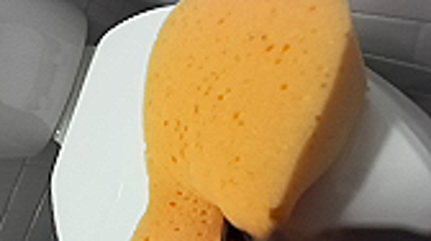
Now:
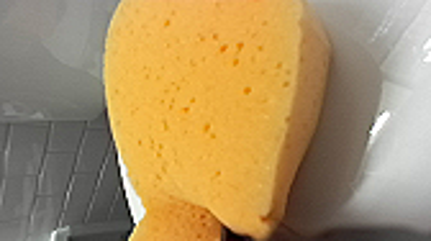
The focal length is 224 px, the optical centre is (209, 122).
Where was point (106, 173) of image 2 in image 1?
[44, 211]
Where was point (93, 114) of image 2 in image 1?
[34, 151]
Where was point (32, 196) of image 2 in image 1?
out of view
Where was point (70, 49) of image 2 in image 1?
[17, 96]
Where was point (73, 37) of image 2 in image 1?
[21, 86]
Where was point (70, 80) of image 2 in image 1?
[14, 122]
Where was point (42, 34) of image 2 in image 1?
out of view
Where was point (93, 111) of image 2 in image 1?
[34, 149]
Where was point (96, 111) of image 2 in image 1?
[37, 149]
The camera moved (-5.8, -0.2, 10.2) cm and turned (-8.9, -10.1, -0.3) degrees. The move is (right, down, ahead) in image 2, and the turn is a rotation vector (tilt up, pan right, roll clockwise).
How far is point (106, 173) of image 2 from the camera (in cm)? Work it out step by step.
Match in image 1: (44, 211)
Lens distortion: small
Corrected for the turn = (44, 211) rotated by (8.9, 10.1, 0.3) degrees = (104, 165)
Shift in y = 165 − 173 = -8 px, too small to triangulate
Depth ≈ 73.0 cm
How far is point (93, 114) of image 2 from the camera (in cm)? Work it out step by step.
Match in image 1: (34, 151)
Lens distortion: small
Corrected for the turn = (34, 151) rotated by (8.9, 10.1, 0.3) degrees = (91, 114)
Shift in x = 91 − 93 = -2 px, too small to triangulate
Depth ≈ 44.0 cm
